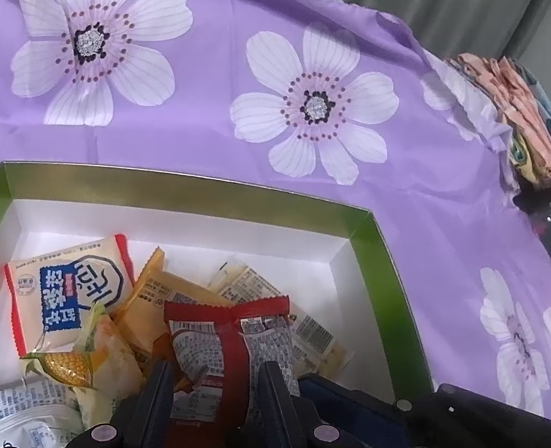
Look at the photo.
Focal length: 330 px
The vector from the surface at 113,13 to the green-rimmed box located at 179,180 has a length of 10.6 inches.
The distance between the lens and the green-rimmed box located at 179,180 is 8.1 inches.
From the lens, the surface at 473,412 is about 4.1 inches away.
